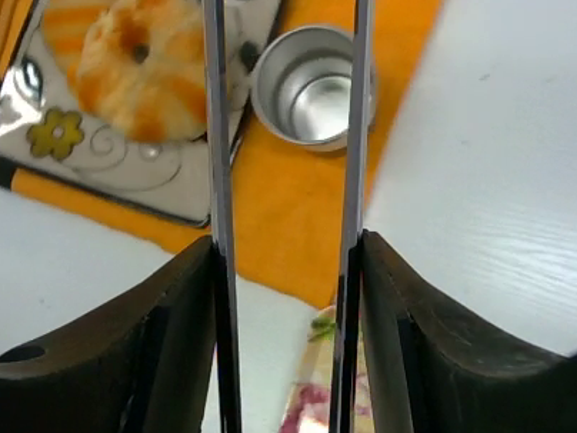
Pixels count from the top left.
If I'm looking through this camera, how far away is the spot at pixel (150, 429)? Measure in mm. around 80mm
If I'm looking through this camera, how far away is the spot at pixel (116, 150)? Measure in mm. around 437mm
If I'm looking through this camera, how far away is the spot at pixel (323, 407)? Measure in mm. around 403mm
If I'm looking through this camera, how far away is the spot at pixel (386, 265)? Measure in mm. around 116mm
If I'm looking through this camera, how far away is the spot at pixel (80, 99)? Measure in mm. around 401mm
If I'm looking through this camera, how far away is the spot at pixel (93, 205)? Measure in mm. around 440mm
